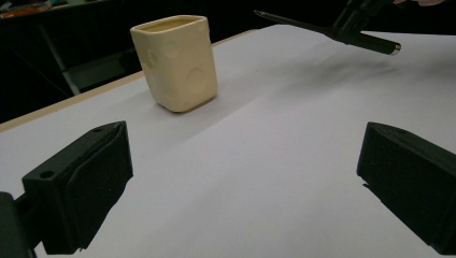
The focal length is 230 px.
What is the longest measurement of the cup located at [171, 41]? 0.134 m.
Could you tell me whether the cup located at [171, 41] would fit into a gap 0.071 m wide? No.
